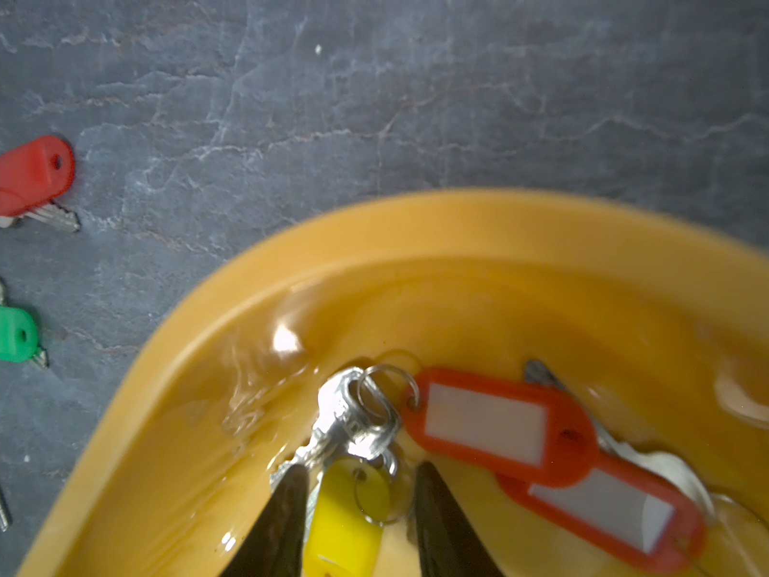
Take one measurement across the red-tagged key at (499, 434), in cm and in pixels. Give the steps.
True size ≈ 2.2 cm
Opposite edges: (491, 470), (511, 382)
Size in the image = sqrt((511 - 491)^2 + (470 - 382)^2) = 90 px
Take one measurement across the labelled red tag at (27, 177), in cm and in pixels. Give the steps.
True size ≈ 2.4 cm
Opposite edges: (14, 149), (40, 205)
Size in the image = sqrt((40 - 14)^2 + (205 - 149)^2) = 62 px
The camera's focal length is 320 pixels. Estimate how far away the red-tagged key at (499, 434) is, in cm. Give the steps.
Depth = focal length * true size / size in the image = 320 * 2.2 / 90 = 7.8 cm
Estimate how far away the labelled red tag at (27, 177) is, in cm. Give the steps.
Depth = focal length * true size / size in the image = 320 * 2.4 / 62 = 12.4 cm
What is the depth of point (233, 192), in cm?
11.0
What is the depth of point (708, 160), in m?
0.077
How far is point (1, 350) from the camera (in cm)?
13.9
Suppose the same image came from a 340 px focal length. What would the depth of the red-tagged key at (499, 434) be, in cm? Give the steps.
Depth = focal length * true size / size in the image = 340 * 2.2 / 90 = 8.3 cm
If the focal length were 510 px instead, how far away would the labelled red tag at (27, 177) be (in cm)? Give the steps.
Depth = focal length * true size / size in the image = 510 * 2.4 / 62 = 19.7 cm
